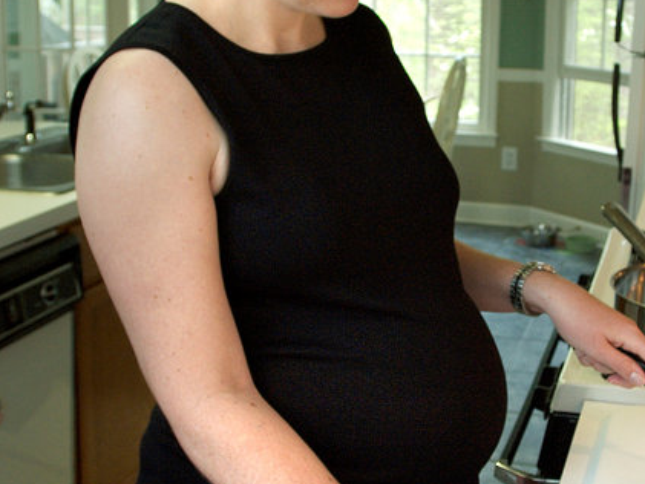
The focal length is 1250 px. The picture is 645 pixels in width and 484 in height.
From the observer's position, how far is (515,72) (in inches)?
253

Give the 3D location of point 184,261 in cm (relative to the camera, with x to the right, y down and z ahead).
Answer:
(-11, 2, 106)

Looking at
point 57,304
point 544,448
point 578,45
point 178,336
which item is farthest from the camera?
point 578,45

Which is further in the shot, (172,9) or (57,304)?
(57,304)

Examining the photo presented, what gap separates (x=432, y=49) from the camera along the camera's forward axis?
262 inches

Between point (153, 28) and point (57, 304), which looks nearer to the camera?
point (153, 28)

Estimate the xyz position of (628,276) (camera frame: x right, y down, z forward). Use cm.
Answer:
(43, 5, 172)

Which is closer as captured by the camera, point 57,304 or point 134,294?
point 134,294

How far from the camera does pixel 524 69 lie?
252 inches

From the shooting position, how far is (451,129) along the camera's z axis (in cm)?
543

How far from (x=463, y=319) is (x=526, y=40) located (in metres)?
5.23

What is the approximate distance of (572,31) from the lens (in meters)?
6.17

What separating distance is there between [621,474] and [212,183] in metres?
0.55

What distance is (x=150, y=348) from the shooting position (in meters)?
1.07

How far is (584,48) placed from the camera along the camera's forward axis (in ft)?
20.1

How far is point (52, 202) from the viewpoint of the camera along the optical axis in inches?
108

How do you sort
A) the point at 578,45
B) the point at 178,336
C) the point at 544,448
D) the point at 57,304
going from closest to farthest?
the point at 178,336, the point at 544,448, the point at 57,304, the point at 578,45

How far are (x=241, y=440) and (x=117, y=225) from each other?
0.21 m

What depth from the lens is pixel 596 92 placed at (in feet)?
20.1

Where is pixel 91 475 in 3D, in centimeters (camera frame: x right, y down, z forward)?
(-52, 53, 288)

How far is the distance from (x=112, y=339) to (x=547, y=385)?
4.86 ft

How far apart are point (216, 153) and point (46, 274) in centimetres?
158

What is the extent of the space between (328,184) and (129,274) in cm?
22
